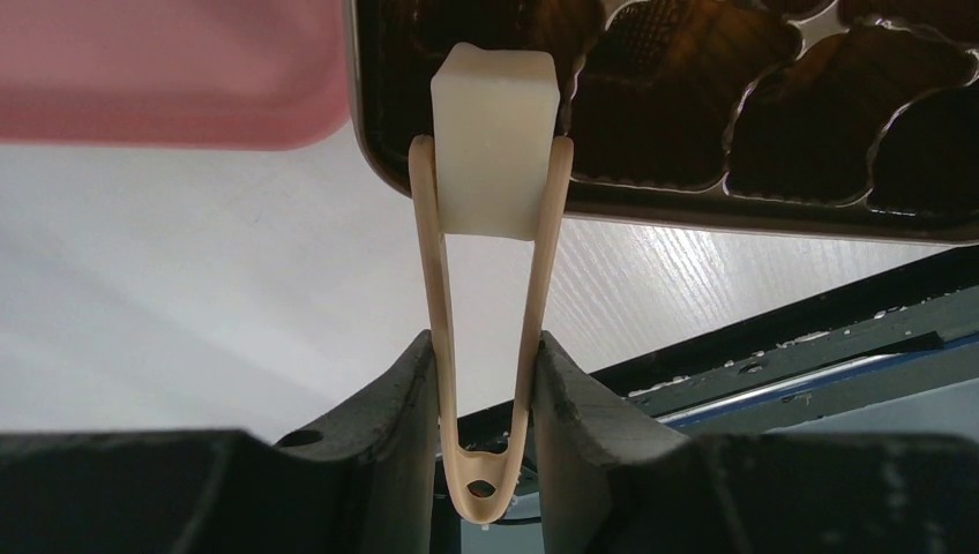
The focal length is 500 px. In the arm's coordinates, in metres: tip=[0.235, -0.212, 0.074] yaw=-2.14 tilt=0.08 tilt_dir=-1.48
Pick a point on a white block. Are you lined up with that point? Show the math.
White block: at (494, 85)
Where the gripper would land: (476, 203)
Gap right in the image ~ 0.002 m
Gap up in the image ~ 0.081 m
Image right, in the arm's axes = (cos(yaw), sin(yaw)) = (cos(-2.14), sin(-2.14)) = (-0.539, -0.842)
Image up, in the arm's axes = (-sin(yaw), cos(yaw)) = (0.842, -0.539)
Move = gap right * image right + gap up * image up = 0.002 * (-0.539, -0.842) + 0.081 * (0.842, -0.539) = (0.067, -0.045) m
New position = tip + move = (0.235, -0.212) + (0.067, -0.045) = (0.302, -0.257) m
Length of the move = sqrt(0.067**2 + (-0.045)**2) = 0.081 m
Lined up (within 0.02 m)? 0.081 >= 0.02, so no
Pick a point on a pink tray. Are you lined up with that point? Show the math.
Pink tray: at (206, 74)
Where the gripper would land: (476, 203)
Gap right in the image ~ -0.080 m
Gap up in the image ~ 0.056 m
Image right, in the arm's axes = (cos(yaw), sin(yaw)) = (cos(-2.14), sin(-2.14)) = (-0.539, -0.842)
Image up, in the arm's axes = (-sin(yaw), cos(yaw)) = (0.842, -0.539)
Move = gap right * image right + gap up * image up = -0.080 * (-0.539, -0.842) + 0.056 * (0.842, -0.539) = (0.090, 0.037) m
New position = tip + move = (0.235, -0.212) + (0.090, 0.037) = (0.325, -0.175) m
Length of the move = sqrt(0.090**2 + 0.037**2) = 0.097 m
Lined up (within 0.02 m)? 0.097 >= 0.02, so no
